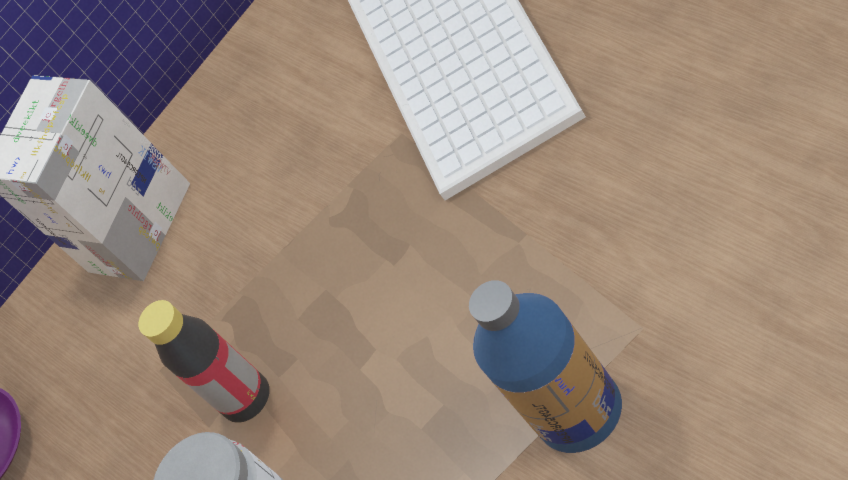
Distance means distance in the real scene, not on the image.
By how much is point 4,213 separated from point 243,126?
358 mm

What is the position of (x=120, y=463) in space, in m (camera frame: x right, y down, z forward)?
(-0.243, 0.179, 1.375)

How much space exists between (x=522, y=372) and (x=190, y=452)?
0.242 meters

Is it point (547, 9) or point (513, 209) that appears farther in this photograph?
point (547, 9)

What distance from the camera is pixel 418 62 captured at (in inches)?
56.73

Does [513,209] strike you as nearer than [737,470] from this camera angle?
No

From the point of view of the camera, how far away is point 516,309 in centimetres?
109.7

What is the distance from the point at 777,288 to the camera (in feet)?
3.953

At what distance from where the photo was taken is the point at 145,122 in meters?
1.826

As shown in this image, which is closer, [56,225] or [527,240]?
[527,240]

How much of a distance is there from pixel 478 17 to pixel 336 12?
16.2 centimetres

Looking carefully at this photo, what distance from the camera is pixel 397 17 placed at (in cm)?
147.9

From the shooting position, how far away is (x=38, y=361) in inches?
57.94

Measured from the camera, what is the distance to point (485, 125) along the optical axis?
137.4 cm

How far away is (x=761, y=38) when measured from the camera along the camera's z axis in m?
1.324

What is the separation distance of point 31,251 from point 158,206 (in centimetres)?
36.4

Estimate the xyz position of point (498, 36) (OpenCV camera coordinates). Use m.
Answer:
(0.062, -0.168, 1.418)

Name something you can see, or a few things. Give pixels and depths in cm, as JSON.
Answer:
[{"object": "box", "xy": [88, 177], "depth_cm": 139.6}]
